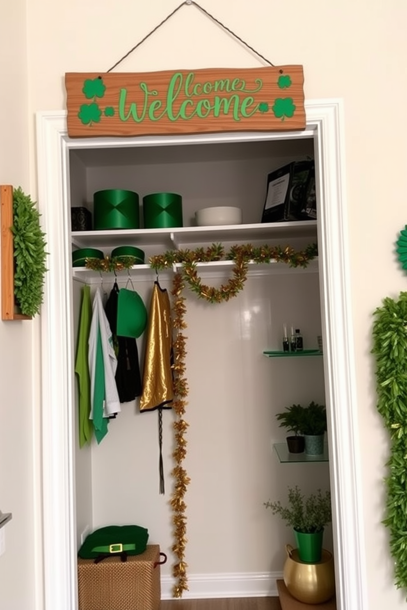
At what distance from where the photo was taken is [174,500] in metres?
2.89

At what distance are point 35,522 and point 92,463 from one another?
1.30 metres

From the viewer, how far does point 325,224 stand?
173 cm

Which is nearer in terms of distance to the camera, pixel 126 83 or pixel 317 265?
pixel 126 83

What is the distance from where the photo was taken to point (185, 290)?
2953 mm

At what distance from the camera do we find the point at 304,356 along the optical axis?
2.93 meters

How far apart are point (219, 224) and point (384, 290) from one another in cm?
111

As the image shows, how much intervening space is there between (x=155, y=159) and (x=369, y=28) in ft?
4.95

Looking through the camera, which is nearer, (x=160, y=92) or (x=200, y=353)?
(x=160, y=92)

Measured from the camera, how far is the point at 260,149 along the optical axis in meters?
2.88

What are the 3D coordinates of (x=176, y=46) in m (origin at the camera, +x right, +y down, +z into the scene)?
(-0.10, -0.90, 1.75)

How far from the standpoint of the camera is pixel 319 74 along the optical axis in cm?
174

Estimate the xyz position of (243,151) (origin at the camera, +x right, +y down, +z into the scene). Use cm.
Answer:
(23, -88, 288)

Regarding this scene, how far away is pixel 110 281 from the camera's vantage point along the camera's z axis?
2.93m

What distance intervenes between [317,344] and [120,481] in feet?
4.62

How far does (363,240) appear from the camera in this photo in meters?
1.72

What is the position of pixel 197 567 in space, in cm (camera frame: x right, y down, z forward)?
(-3, 153, 292)

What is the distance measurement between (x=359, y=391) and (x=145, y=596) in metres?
1.66

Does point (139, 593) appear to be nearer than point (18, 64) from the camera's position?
No

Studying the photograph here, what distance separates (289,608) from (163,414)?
1.18 meters

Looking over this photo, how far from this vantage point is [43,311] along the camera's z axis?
172 cm
